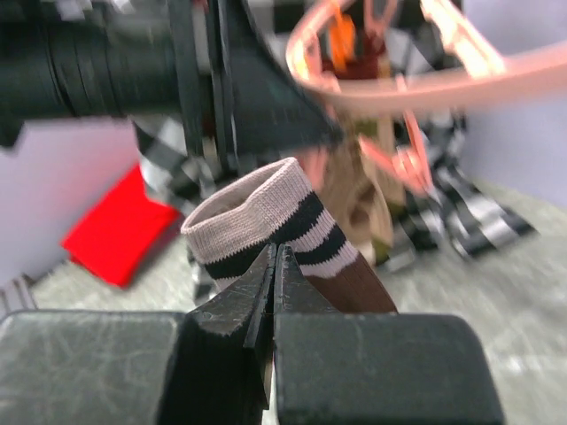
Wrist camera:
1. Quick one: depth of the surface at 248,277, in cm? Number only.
10.5
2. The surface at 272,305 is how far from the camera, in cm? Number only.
8.8
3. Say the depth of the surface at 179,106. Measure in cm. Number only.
19.2
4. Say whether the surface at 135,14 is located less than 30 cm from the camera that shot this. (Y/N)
Y
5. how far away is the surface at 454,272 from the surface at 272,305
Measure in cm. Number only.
49.1
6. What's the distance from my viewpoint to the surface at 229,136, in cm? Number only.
19.3
